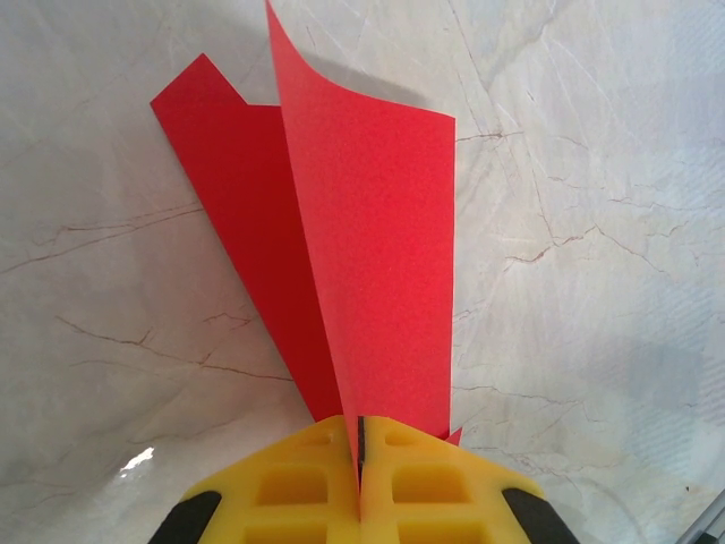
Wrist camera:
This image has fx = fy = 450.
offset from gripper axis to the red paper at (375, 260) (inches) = right 0.2; up 0.9
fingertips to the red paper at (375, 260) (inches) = 1.9
